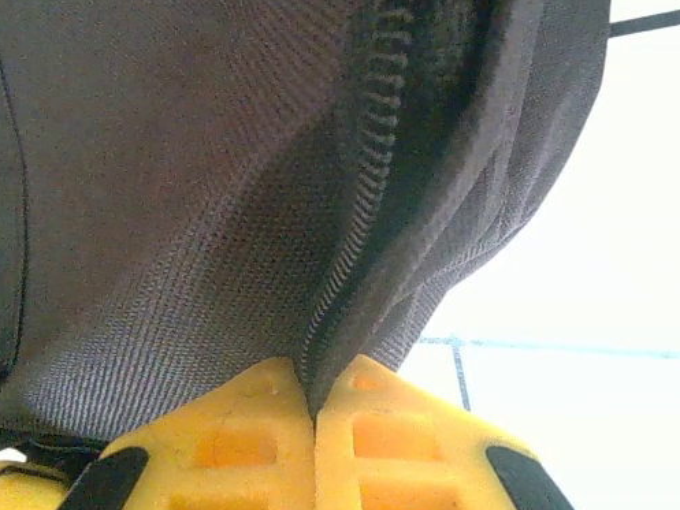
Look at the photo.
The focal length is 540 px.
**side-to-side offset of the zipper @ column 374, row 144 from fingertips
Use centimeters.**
Best guess: 0.9 cm to the right.

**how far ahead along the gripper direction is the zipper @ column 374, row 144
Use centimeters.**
The zipper @ column 374, row 144: 0.7 cm.

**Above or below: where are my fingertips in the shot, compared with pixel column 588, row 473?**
In the shot, the fingertips are above pixel column 588, row 473.

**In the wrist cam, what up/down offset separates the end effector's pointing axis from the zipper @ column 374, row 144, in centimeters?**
Approximately 4.3 cm up.

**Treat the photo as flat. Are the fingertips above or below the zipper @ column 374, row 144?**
In the photo, the fingertips are below the zipper @ column 374, row 144.

